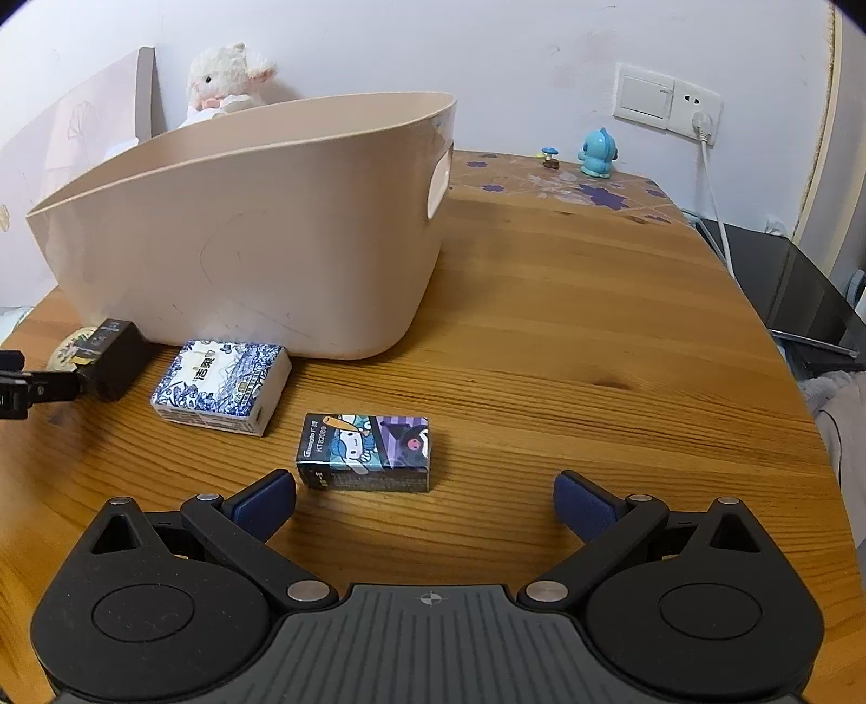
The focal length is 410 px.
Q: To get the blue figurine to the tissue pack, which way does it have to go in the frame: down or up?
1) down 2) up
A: 1
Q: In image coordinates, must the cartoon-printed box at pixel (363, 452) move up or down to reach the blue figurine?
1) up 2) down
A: 1
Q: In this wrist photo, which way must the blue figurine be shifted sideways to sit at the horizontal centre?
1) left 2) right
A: 1
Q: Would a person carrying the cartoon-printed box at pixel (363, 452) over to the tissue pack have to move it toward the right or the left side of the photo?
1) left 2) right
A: 1
